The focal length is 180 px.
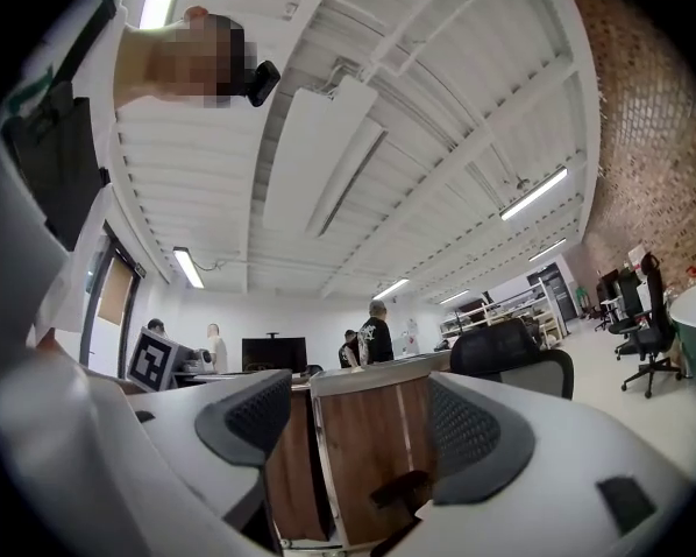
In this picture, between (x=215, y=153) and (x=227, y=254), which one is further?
(x=227, y=254)

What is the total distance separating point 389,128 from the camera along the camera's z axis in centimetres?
130.7

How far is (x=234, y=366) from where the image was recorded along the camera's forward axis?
2.97 meters

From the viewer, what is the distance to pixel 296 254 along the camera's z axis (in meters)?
2.96

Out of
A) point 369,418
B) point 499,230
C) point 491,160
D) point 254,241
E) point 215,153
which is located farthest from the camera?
point 499,230

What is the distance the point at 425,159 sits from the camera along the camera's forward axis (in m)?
1.60

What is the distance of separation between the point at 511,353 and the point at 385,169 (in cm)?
195.3

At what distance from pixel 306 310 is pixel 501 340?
13.538 ft

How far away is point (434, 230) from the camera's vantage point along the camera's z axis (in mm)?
2797

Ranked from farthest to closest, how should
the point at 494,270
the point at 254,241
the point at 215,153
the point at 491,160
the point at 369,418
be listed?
the point at 494,270
the point at 254,241
the point at 491,160
the point at 215,153
the point at 369,418

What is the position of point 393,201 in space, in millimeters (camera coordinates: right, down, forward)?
(594, -1021, 2144)

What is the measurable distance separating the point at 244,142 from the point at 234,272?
7.867 ft

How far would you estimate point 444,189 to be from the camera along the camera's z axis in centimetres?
199.0

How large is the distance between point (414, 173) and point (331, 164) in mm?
1049

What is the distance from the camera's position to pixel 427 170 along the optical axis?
174.3 cm

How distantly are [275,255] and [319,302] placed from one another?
1.97 m

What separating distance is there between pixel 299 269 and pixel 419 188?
2476mm

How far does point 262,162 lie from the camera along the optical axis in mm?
1465

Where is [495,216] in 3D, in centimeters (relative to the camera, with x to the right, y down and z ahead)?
(261.8, -114.1, 244.9)

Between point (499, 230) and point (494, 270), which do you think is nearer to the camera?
point (499, 230)

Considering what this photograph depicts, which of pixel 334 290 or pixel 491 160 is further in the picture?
pixel 334 290

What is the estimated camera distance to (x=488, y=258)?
3.73 metres

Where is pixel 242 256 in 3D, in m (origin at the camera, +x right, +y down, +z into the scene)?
(-1.620, -0.333, 2.487)
